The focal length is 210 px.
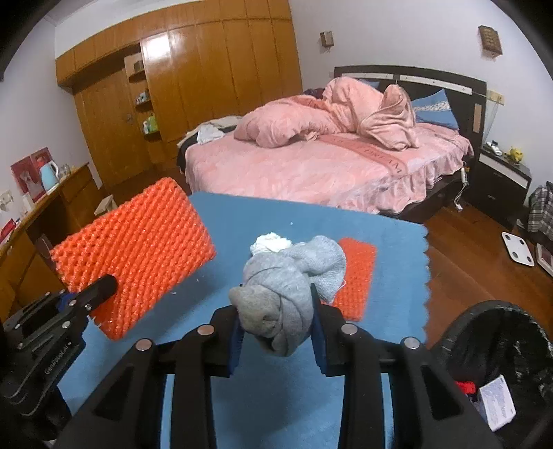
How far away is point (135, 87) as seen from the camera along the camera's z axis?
1.947 metres

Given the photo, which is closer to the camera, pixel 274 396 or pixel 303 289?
pixel 303 289

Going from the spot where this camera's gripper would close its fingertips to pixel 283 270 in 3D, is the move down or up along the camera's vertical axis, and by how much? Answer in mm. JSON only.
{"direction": "up", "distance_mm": 21}

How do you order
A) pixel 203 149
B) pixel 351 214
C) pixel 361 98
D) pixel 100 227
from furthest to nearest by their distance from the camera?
pixel 203 149, pixel 361 98, pixel 351 214, pixel 100 227

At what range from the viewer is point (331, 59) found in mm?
2077

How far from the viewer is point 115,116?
216.0 cm

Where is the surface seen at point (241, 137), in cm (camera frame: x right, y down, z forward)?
(-21.3, -59.1, 117.4)

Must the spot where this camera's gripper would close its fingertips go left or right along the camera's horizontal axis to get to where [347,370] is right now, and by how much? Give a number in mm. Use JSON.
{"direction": "right", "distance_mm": 24}

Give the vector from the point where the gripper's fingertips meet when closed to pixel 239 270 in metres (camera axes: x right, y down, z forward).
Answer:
(-0.060, 0.018, 0.197)

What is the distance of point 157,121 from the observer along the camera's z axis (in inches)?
88.14

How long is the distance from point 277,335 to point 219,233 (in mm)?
342

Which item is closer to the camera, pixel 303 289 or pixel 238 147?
pixel 303 289

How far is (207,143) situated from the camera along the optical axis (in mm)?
1324

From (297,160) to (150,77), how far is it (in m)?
2.696

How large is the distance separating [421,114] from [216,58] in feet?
8.690

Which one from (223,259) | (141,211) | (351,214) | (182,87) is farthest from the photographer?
(182,87)

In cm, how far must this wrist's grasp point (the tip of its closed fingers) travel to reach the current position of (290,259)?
3.5

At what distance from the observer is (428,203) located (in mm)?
944

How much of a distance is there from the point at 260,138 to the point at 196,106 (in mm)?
2195

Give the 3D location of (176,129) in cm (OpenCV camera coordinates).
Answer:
(-139.0, -147.3, 244.1)

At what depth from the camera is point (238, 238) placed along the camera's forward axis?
1.281 feet

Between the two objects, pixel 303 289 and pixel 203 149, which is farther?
pixel 203 149

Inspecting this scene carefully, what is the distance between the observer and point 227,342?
0.240ft

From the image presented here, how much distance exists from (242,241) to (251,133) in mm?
850

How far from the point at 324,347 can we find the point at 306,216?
0.352m

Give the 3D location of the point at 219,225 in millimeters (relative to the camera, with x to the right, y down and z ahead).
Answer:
(-118, -22, 432)

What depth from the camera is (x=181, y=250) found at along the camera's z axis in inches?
7.11
